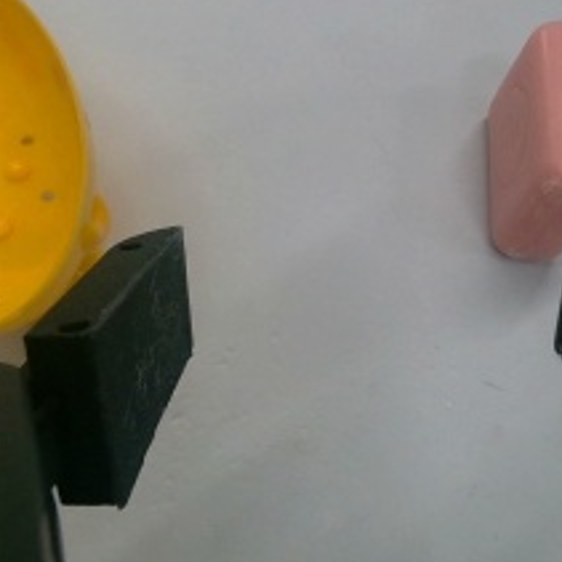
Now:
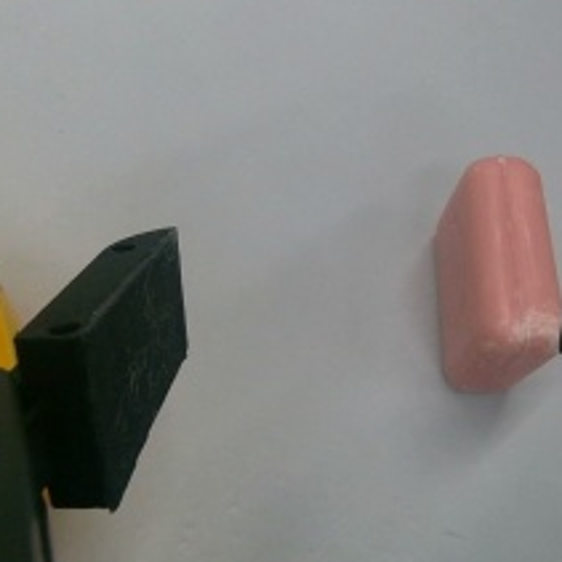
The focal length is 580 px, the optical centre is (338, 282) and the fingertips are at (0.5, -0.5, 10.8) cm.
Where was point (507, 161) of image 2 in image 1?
out of view
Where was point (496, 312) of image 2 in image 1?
[560, 152]
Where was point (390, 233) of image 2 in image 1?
[441, 111]
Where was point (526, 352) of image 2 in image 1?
out of view
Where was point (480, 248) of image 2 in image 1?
[545, 98]
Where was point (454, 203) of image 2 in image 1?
[514, 71]
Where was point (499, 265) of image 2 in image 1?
out of view
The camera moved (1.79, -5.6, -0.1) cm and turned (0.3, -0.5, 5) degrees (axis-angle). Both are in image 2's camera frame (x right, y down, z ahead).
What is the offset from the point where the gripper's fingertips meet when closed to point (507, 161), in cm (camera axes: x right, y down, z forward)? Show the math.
Match in image 1: out of view, so can't triangulate
Depth by eye ≈ 21.3 cm
Right of the camera = (x − centre x) × depth ÷ focal length = (507 − 338) × 21.3 ÷ 580 = 6.2 cm
Down from the camera = (y − centre y) × depth ÷ focal length = (161 − 282) × 21.3 ÷ 580 = -4.4 cm
From the fingertips = (right, down, depth) − fingertips = (6.2, -4.4, 21.3) − (0.5, -0.5, 10.8) = (5.7, -3.9, 10.5) cm
Between the fingers? no
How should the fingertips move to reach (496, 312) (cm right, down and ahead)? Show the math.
Match in image 1: (560, 152)
Lens distortion: small
Without the rotation = (560, 152) rotated by (-0.3, 0.5, -5) degrees = (553, 136)
Parallax in y = 136 − 312 = -176 px
Pixels from centre = 136 − 282 = -146 px
Depth = (focal length × move down − pixels from centre × move ahead) ÷ parallax = (580 × (-5.6) − (-146) × (-0.1)) ÷ (-176) = (-3248 − 14.6) ÷ (-176) = -3262.6 ÷ (-176) = 18.5 cm
Right of the camera = (x − centre x) × depth ÷ focal length = (496 − 338) × 18.5 ÷ 580 = 5.0 cm
Down from the camera = (y − centre y) × depth ÷ focal length = (312 − 282) × 18.5 ÷ 580 = 1.0 cm
From the fingertips = (right, down, depth) − fingertips = (5.0, 1.0, 18.5) − (0.5, -0.5, 10.8) = (4.5, 1.5, 7.7) cm
Between the fingers? no
